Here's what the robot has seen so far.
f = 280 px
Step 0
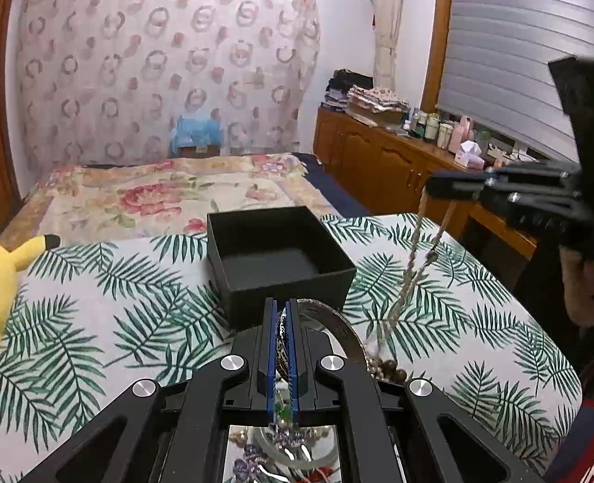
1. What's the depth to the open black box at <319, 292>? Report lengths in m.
0.27m.
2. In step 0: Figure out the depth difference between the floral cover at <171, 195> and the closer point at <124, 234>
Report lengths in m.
0.27m.
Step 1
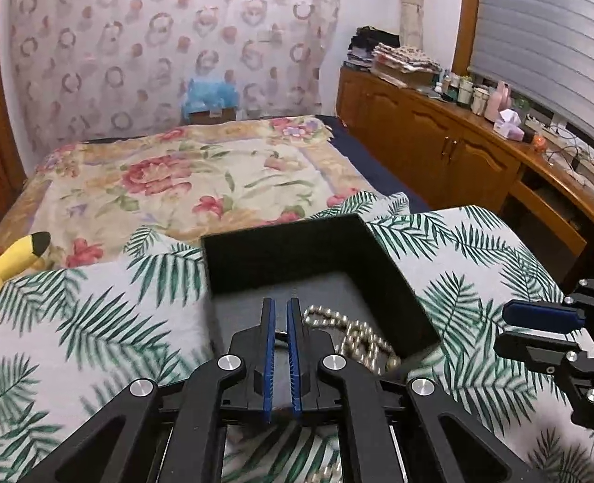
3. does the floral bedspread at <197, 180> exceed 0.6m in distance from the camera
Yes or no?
Yes.
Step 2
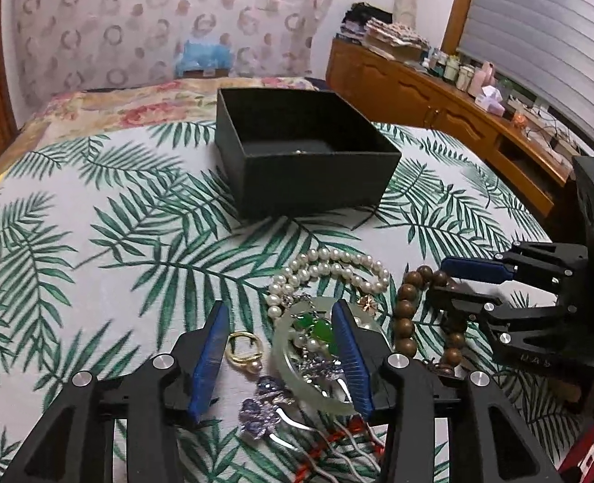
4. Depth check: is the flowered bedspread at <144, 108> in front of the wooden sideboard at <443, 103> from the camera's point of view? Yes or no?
Yes.
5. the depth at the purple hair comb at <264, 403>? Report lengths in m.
0.12m.
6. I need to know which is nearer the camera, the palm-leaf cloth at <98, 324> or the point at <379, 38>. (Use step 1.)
The palm-leaf cloth at <98, 324>.
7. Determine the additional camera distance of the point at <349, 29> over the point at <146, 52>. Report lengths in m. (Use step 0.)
0.44m.
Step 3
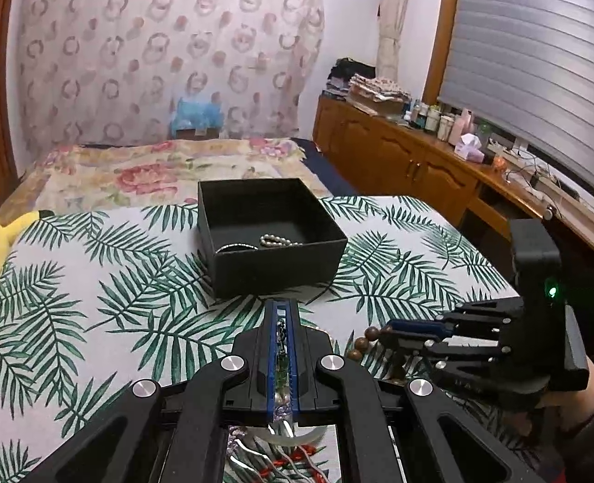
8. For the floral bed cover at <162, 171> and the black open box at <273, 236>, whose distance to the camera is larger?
The floral bed cover.
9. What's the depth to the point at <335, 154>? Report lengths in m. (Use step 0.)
2.10m.
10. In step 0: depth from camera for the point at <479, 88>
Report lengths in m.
1.35m.
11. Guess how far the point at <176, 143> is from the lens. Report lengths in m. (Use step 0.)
1.77m.
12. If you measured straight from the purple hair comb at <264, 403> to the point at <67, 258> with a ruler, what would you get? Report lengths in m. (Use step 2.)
0.16m.
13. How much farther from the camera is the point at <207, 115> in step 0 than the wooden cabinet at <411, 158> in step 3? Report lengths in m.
0.43m.
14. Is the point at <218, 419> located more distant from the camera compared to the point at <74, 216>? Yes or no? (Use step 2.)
No.
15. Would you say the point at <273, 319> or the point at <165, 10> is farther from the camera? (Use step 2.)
The point at <165, 10>.
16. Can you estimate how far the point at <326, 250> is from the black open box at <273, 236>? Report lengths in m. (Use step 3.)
0.09m.
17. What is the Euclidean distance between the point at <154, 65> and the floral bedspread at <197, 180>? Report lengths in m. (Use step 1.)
1.22m.
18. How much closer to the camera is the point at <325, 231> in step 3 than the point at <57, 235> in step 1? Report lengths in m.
0.28m.
